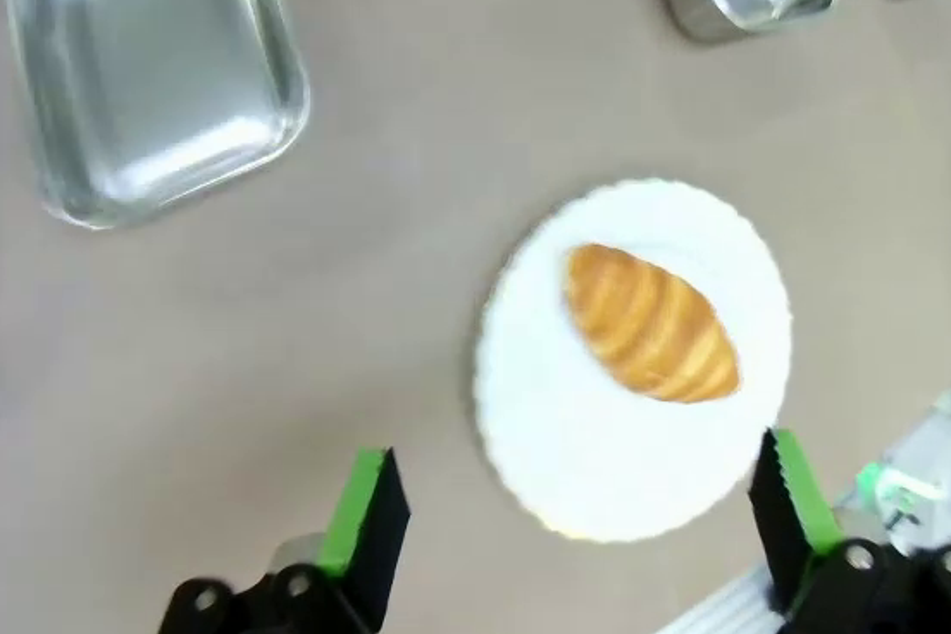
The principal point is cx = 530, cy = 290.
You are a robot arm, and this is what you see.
camera frame is x right, y down, z forward. where is the golden-brown ridged croissant, in centimeters?

(6.5, 2.0, 33.1)

